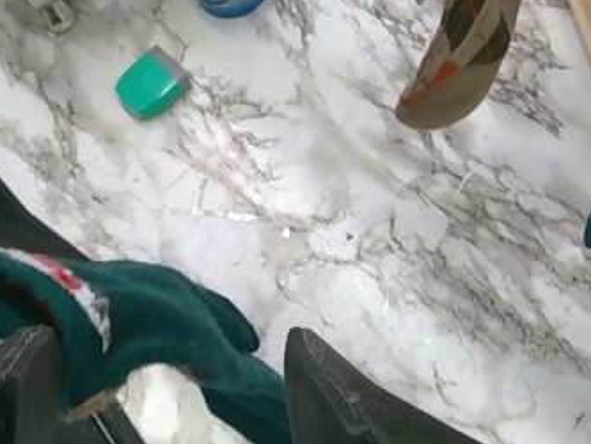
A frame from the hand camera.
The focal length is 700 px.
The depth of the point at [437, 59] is 36cm.
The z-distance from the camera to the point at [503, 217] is 53cm.
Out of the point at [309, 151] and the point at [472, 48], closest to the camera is the point at [472, 48].
